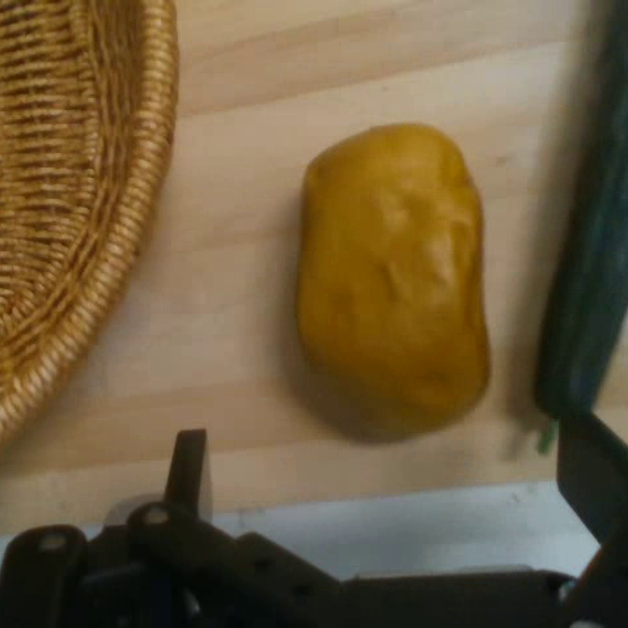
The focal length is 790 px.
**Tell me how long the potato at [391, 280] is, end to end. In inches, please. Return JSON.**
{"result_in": 3.7}

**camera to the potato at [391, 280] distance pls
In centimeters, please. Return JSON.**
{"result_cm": 22.1}

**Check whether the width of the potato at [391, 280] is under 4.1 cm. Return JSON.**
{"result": false}

